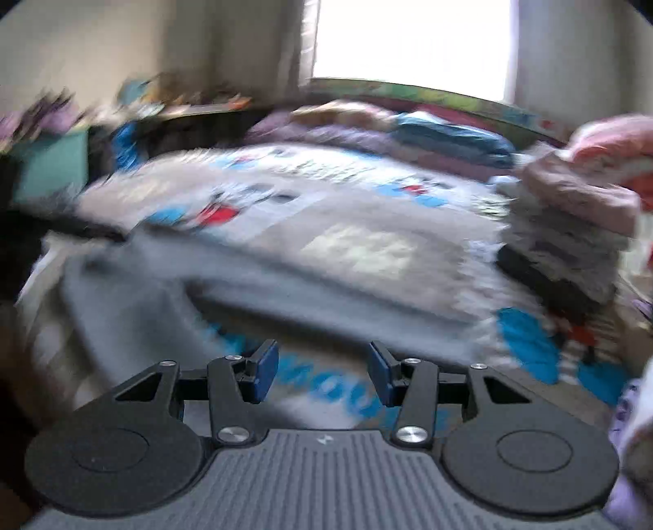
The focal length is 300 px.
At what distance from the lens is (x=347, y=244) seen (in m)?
0.406

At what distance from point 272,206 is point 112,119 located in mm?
1338

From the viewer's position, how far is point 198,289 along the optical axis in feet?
0.946

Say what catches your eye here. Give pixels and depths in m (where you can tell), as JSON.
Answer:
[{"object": "grey garment", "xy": [253, 285], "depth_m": 0.306}, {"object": "printed cover", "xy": [326, 387], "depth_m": 0.211}, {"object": "bright window", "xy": [412, 44]}]

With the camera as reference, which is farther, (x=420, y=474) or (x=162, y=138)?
(x=162, y=138)

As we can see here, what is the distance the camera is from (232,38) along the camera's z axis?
64.68 inches

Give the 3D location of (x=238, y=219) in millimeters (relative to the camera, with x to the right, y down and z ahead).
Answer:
(-131, -87, 454)

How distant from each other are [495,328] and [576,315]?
15.6cm

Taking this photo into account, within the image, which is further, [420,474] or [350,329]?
[350,329]

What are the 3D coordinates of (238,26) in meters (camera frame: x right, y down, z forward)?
(-0.609, -1.793, 1.574)

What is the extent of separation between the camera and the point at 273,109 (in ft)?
5.455

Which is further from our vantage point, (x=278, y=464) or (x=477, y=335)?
(x=477, y=335)

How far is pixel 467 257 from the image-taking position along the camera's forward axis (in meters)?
0.404

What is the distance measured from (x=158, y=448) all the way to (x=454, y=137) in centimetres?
134.1

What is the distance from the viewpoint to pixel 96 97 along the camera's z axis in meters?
1.024

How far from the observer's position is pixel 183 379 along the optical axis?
84mm

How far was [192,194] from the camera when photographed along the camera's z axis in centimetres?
55.3

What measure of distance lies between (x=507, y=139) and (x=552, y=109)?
0.364m
